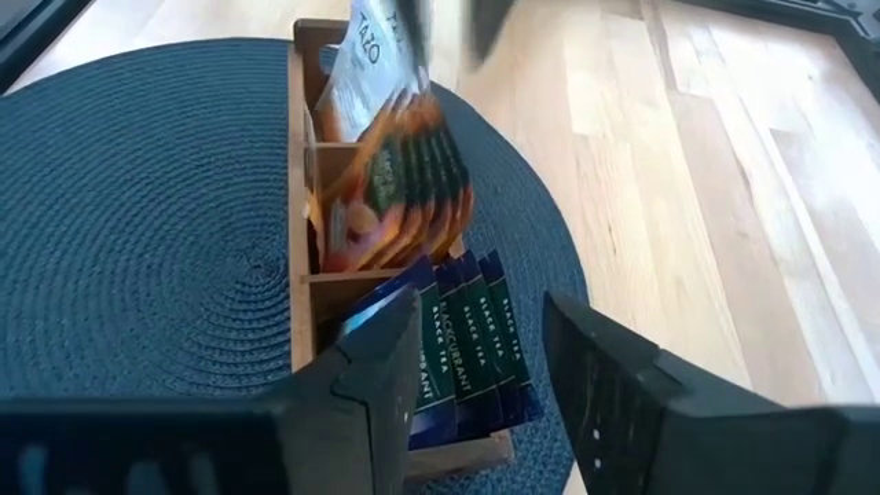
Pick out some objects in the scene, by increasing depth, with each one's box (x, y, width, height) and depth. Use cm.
1. dark blue tea packet: [341, 257, 117, 193], 15.4 cm
2. dark blue tea packet: [436, 263, 67, 178], 16.0 cm
3. dark blue tea packet: [456, 250, 69, 178], 17.2 cm
4. dark blue tea packet: [478, 250, 65, 171], 18.0 cm
5. orange tea packet: [323, 131, 84, 141], 20.3 cm
6. wooden tea box: [287, 19, 227, 462], 21.8 cm
7. round blue woven placemat: [0, 40, 586, 454], 25.3 cm

